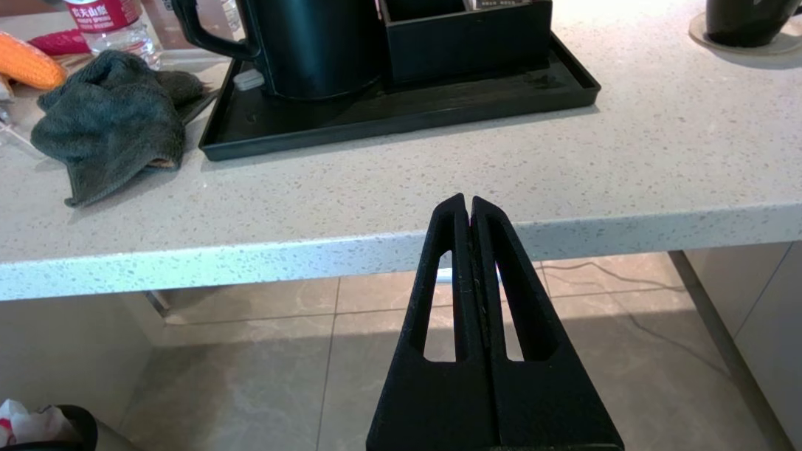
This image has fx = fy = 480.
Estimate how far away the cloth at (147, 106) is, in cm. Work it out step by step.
Actual size ≈ 14.8 cm
Edge pixels: (56, 158), (197, 78)
Size in pixels = sqrt((197 - 56)^2 + (158 - 78)^2) = 162 px
Distance from the camera = focal length * actual size / size in pixels = 480 * 14.8 / 162 = 43.9 cm
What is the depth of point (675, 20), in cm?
54.8
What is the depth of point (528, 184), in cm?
36.4
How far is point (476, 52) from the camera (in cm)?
48.1
